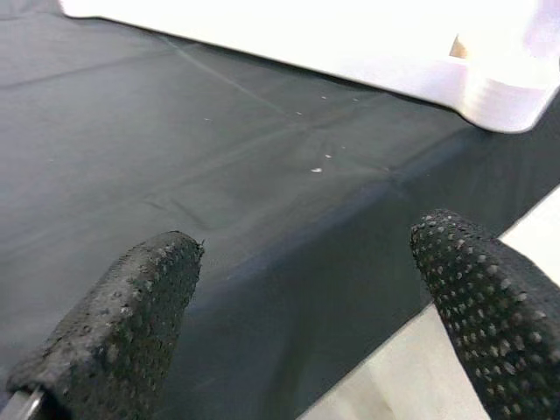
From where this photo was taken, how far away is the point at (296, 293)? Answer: around 177 millimetres
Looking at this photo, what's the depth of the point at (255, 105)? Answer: around 263 millimetres
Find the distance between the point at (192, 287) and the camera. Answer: around 94 millimetres
